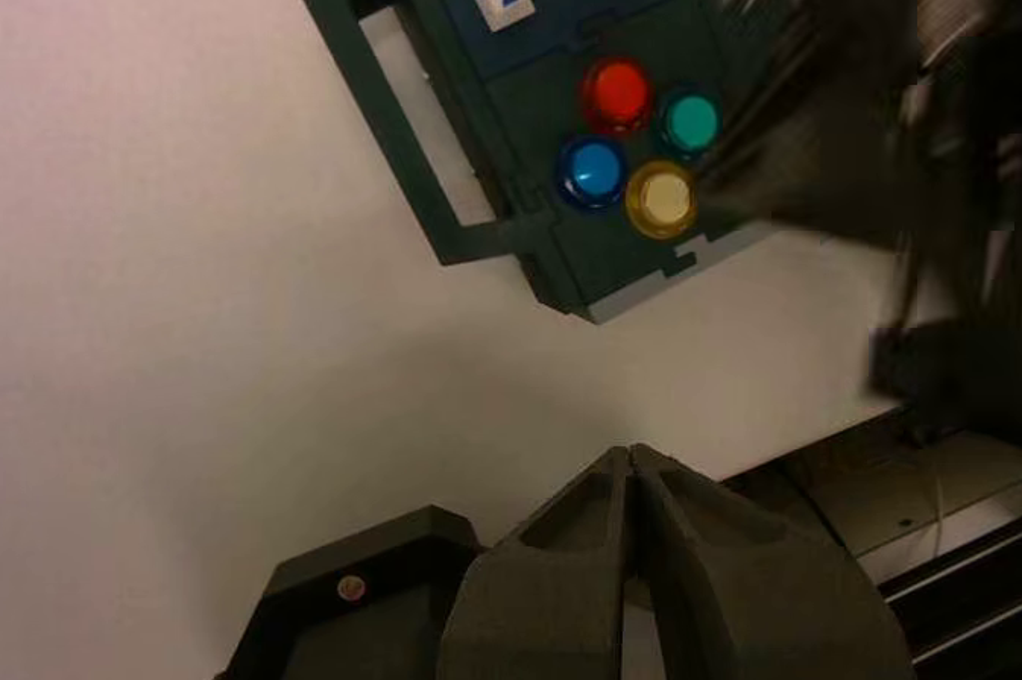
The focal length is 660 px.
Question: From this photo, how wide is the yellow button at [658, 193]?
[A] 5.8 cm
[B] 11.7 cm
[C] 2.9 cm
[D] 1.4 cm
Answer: [C]

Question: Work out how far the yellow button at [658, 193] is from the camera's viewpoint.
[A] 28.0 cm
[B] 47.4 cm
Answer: [A]

